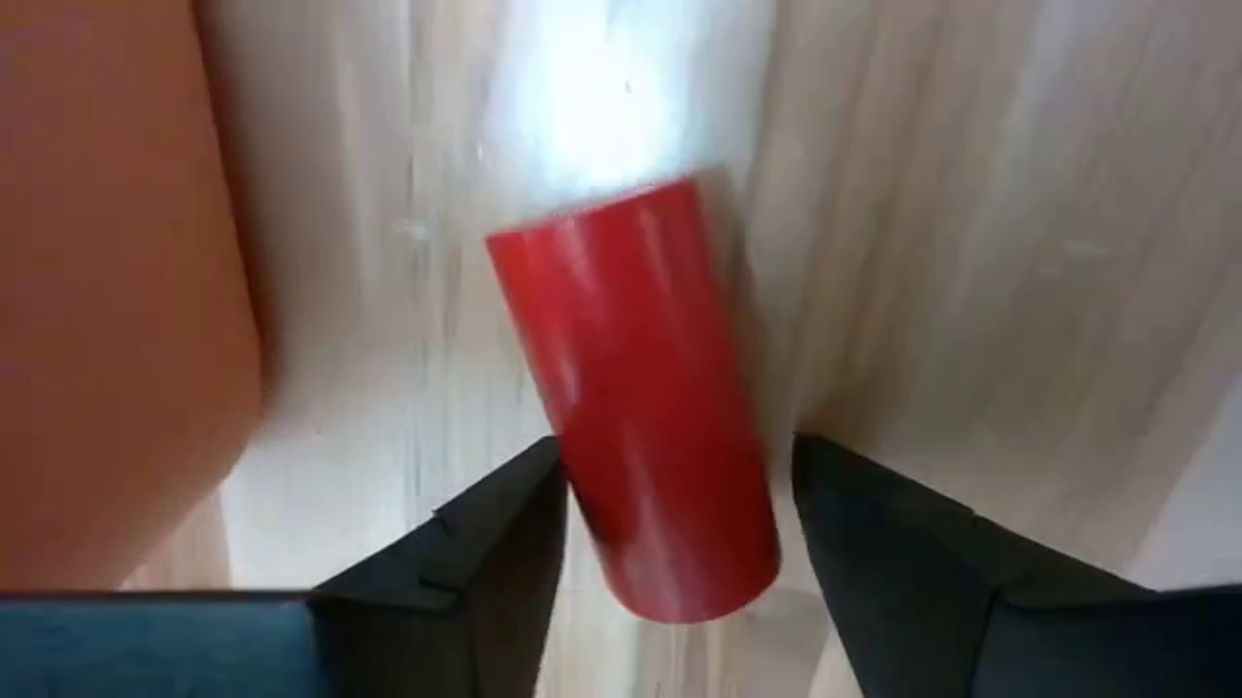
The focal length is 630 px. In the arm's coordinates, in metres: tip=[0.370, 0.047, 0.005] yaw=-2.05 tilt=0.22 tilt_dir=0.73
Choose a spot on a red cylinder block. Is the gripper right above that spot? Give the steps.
Red cylinder block: at (637, 388)
Where the gripper would land: (684, 464)
Error right in the image: about -0.004 m
Error up in the image: about 0.021 m
Image right, in the arm's axes = (cos(yaw), sin(yaw)) = (cos(-2.05), sin(-2.05)) = (-0.461, -0.887)
Image up, in the arm's axes = (-sin(yaw), cos(yaw)) = (0.887, -0.461)
Move = error right * image right + error up * image up = -0.004 * (-0.461, -0.887) + 0.021 * (0.887, -0.461) = (0.020, -0.006) m
Goal = tip + move = (0.370, 0.047) + (0.020, -0.006) = (0.390, 0.041) m
Distance to move = sqrt(0.020^2 + (-0.006)^2) = 0.021 m
Lined up (within 0.02 m)? 0.021 >= 0.02, so no
